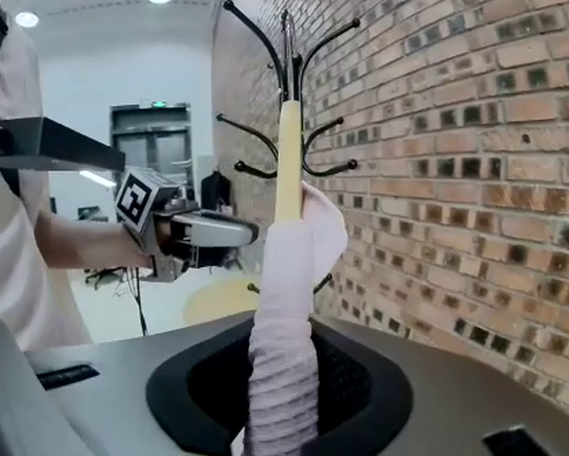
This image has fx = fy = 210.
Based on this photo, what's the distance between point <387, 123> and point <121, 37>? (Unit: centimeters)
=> 533.1 centimeters.
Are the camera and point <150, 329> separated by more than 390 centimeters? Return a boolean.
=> False
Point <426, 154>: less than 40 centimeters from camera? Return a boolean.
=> False
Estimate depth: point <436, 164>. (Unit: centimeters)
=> 47.1 centimeters.
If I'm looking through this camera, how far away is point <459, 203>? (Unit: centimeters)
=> 43.6 centimeters.
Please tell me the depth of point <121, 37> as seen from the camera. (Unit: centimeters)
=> 251.5 centimeters.
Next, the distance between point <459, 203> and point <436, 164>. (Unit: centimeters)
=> 12.2 centimeters.
